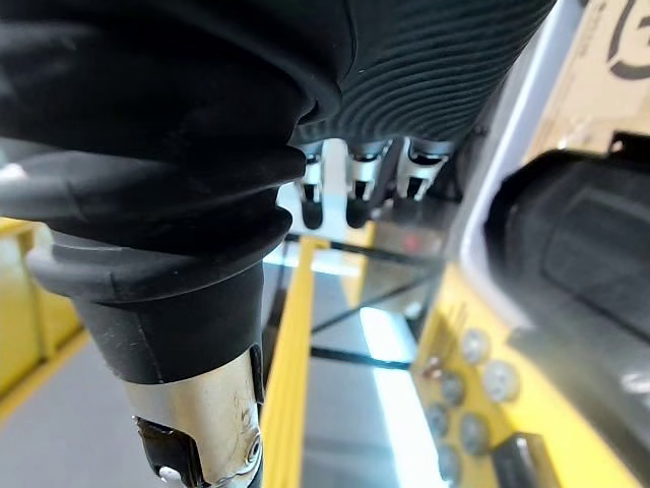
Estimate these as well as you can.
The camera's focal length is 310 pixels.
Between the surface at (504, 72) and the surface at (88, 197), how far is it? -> It comes to 3.7 inches.
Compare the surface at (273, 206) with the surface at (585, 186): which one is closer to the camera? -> I'd say the surface at (273, 206).
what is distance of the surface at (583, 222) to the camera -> The surface at (583, 222) sits about 8.4 inches away.
